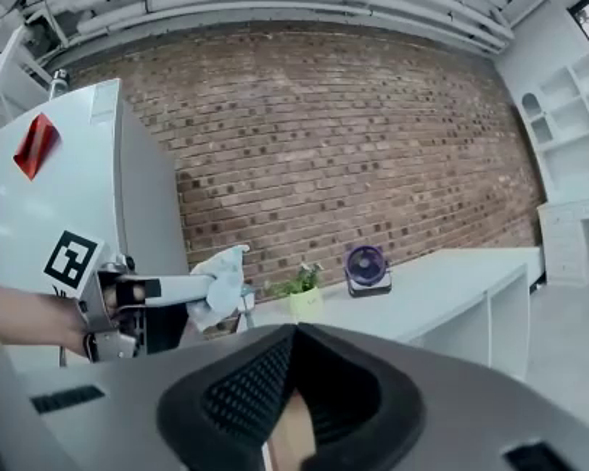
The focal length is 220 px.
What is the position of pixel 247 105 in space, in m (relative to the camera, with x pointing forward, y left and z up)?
(1.065, 0.261, 0.710)

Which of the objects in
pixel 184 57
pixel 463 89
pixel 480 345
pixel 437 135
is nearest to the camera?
pixel 480 345

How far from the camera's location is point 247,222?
104.2 cm

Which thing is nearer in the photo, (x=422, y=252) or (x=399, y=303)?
(x=399, y=303)

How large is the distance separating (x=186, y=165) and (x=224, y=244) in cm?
44.0

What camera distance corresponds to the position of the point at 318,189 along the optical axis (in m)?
1.109

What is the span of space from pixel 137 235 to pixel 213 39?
1.370 meters

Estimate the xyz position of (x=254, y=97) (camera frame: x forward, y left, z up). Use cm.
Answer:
(107.3, 22.5, 76.3)

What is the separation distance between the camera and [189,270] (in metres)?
0.986

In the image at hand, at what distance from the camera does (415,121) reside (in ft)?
4.115

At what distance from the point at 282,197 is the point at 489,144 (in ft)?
6.063

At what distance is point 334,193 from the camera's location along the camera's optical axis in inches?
44.24

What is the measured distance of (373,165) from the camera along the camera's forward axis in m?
1.174

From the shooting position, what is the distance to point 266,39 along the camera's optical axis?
1106 mm

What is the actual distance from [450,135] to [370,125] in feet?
2.302

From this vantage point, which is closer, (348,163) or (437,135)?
(348,163)

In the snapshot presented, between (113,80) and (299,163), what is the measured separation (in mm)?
866

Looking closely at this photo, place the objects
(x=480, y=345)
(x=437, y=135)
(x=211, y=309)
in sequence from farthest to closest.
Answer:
(x=437, y=135) > (x=480, y=345) > (x=211, y=309)

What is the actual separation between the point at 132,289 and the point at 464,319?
103.9cm

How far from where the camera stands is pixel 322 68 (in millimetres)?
1157

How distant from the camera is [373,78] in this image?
1.218 metres

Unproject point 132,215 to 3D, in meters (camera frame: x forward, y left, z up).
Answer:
(0.488, 0.415, 0.045)

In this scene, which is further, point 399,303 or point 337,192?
point 337,192
